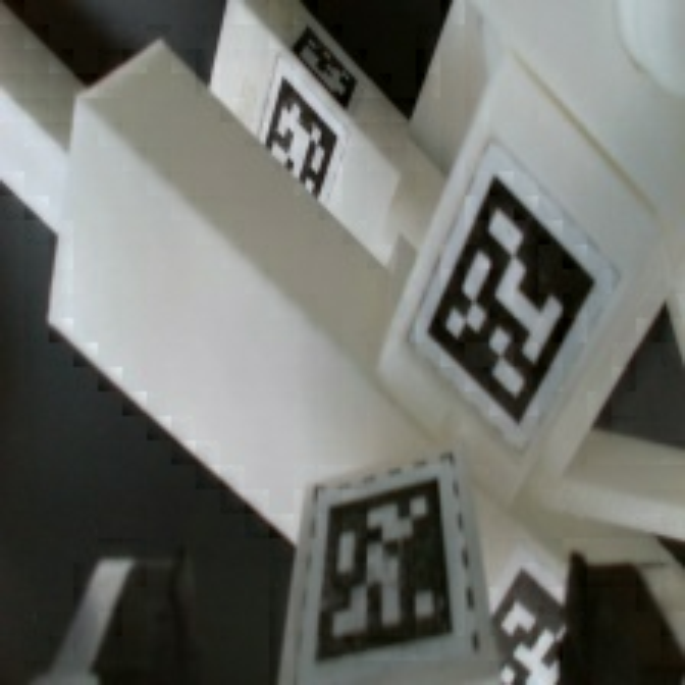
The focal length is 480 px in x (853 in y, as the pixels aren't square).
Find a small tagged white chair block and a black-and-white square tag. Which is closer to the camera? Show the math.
Small tagged white chair block: at (389, 582), depth ~ 7.6 cm
Black-and-white square tag: at (310, 47), depth ~ 16.1 cm
Compare the depths: 7.6 < 16.1
Answer: small tagged white chair block
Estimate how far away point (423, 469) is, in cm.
8.8
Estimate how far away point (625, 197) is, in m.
0.076
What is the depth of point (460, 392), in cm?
9.1
